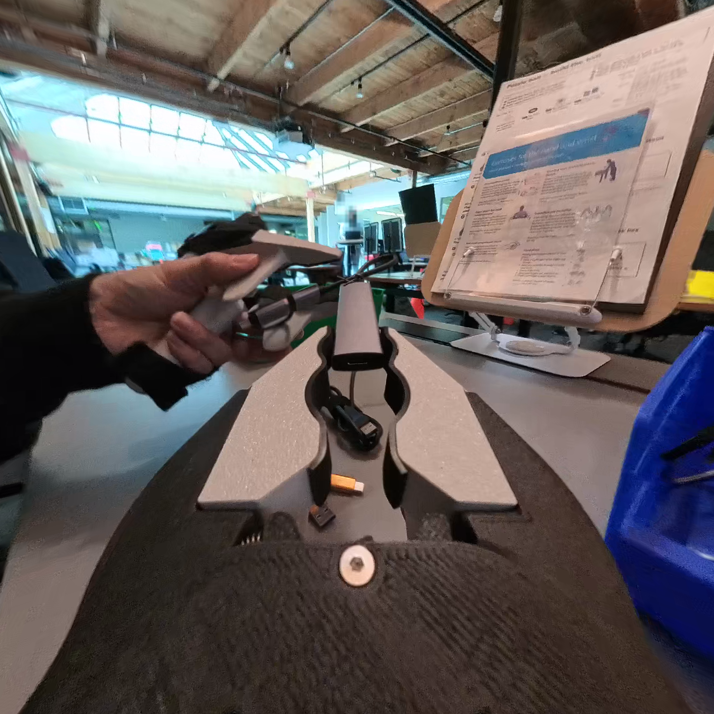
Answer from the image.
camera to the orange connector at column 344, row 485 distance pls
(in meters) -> about 0.224 m
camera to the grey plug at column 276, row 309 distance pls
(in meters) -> about 0.231 m
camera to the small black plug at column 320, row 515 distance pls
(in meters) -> about 0.200 m
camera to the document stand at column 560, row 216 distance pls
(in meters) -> about 0.433 m
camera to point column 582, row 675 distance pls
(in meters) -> about 0.039 m
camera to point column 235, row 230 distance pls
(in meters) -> about 0.208 m
